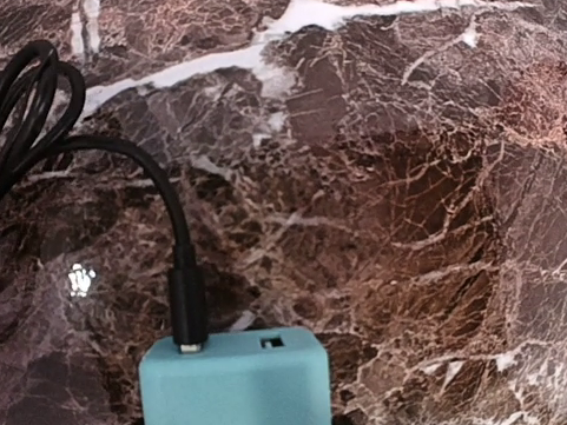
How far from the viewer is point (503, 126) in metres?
0.124

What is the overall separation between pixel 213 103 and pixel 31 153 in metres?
0.050

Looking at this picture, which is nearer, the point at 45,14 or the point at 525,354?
the point at 45,14

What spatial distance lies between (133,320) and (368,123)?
0.282 ft

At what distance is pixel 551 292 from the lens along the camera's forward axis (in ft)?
0.410

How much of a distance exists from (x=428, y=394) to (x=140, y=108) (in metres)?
0.122

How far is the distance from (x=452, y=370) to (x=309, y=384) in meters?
0.064

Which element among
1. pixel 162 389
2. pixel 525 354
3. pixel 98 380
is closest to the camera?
pixel 162 389

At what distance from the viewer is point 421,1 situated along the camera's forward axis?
121mm

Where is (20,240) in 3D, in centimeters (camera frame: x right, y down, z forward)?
(-7.2, 0.8, 9.5)

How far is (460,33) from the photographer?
123mm

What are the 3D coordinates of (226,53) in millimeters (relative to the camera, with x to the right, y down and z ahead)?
(-15, -45, 109)

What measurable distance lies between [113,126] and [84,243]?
33 millimetres

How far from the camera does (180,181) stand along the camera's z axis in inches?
4.11

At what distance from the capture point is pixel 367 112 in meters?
0.115

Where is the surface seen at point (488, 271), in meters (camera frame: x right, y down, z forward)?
(0.067, 0.018, 0.120)

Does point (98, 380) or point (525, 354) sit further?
point (525, 354)

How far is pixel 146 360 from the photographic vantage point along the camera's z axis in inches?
3.05

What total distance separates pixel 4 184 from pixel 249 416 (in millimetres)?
76

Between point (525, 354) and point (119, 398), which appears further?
point (525, 354)

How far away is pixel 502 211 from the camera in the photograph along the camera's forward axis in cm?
12.2

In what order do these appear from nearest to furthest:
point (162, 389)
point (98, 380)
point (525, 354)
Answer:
point (162, 389), point (98, 380), point (525, 354)

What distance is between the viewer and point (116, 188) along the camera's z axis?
0.331 feet
